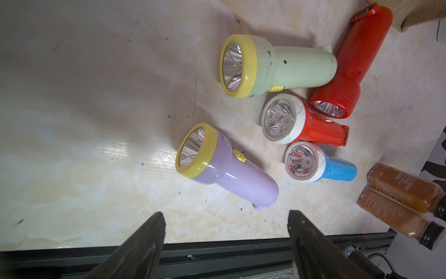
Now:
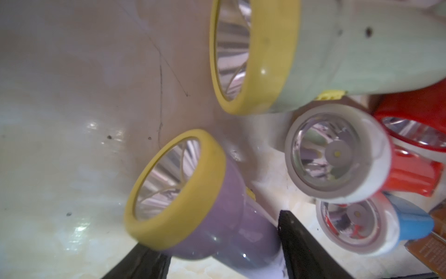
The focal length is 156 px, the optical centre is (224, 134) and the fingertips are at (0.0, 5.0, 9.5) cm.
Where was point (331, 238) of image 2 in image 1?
[292, 176]
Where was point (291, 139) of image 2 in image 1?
[264, 115]
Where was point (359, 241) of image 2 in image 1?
[305, 174]
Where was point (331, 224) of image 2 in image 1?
[291, 166]
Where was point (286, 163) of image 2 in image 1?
[262, 129]
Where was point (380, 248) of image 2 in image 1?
[315, 173]
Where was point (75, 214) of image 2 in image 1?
[145, 164]
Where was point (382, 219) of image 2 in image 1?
[316, 156]
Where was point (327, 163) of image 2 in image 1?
[282, 125]
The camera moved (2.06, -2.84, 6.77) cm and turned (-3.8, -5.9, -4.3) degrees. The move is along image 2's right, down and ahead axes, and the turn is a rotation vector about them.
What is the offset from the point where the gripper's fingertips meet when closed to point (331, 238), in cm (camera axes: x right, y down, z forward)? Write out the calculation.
Same point in image 1: (292, 176)
Lens distortion: small
With the camera's turn undone = (292, 176) rotated by (3.8, 5.9, 4.3) degrees = (308, 173)
Disparity in y = 173 - 238 = -65 px
Pixels from centre = 173 - 134 = 39 px
Depth = (focal length * move down - pixels from centre * move ahead) / disparity = (156 * (-2.84) - 39 * 6.77) / (-65) = (-443.04 - 264.03) / (-65) = -707.07 / (-65) = 10.9 cm
Right of the camera: about 7.4 cm
Down from the camera: about 6.9 cm
Offset = (right, down, depth) - fingertips = (7.4, 6.9, 10.9) - (0.0, 5.0, 9.5) = (7.4, 1.9, 1.4) cm
Between the fingers? no
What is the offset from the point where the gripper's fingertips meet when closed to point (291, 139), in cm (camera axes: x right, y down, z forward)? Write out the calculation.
Same point in image 1: (264, 115)
Lens distortion: small, but non-square pixels can throw off triangulation
Estimated depth: about 9.6 cm
Right of the camera = (x - centre x) * depth / focal length = (291 - 224) * 9.6 / 156 = 4.1 cm
Down from the camera = (y - centre y) * depth / focal length = (139 - 134) * 9.6 / 156 = 0.3 cm
Offset = (right, down, depth) - fingertips = (4.1, 0.3, 9.6) - (0.0, 5.0, 9.5) = (4.1, -4.7, 0.1) cm
Between the fingers? no
